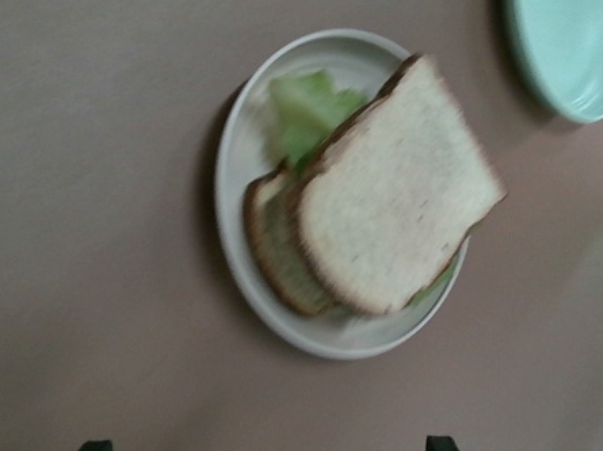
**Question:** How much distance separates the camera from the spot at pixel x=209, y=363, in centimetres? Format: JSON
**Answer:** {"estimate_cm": 29.8}

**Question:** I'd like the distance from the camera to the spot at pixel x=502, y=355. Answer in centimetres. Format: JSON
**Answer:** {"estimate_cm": 44.4}

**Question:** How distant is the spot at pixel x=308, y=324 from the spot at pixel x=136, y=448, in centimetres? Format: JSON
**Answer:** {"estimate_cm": 11.9}

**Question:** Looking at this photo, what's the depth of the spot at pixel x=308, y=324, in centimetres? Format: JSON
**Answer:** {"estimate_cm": 32.2}

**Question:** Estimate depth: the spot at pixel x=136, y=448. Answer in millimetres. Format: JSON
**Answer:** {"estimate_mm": 273}

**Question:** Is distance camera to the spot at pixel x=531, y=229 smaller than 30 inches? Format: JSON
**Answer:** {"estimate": true}

